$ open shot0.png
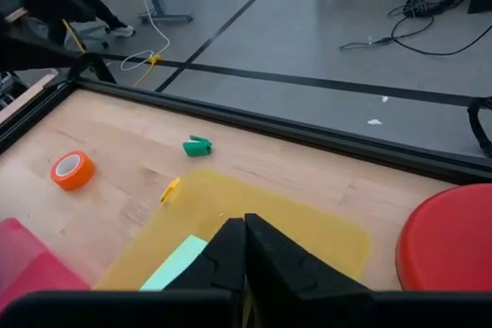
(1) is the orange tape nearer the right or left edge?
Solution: Left.
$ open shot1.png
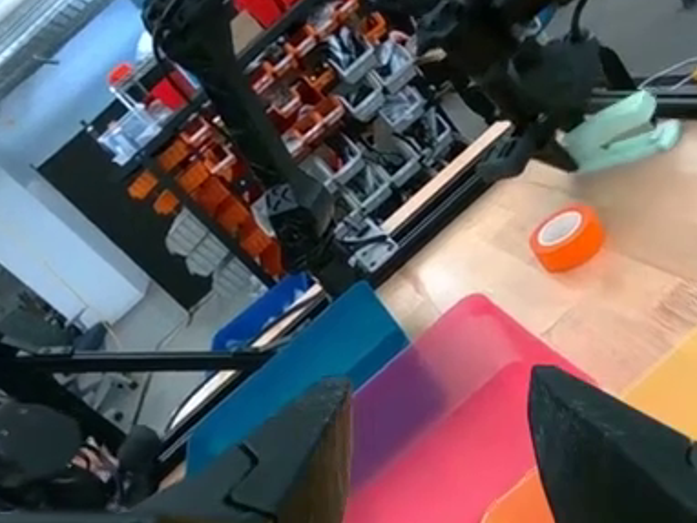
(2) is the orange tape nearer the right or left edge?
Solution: Right.
